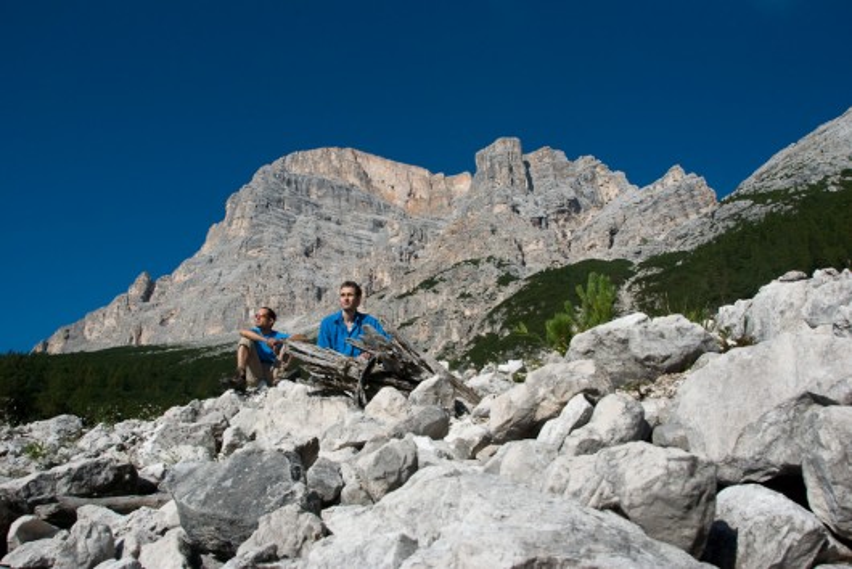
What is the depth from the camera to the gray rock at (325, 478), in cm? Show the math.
Edges: (324, 456), (324, 505)
Physical size across the line of sight ≈ 35.5 cm
Size in pixels = 505 − 456 = 49 px
Focal length ≈ 630 px
Distance from the camera = focal length × physical size / size in pixels = 630 × 35.5 / 49 = 456.4 cm
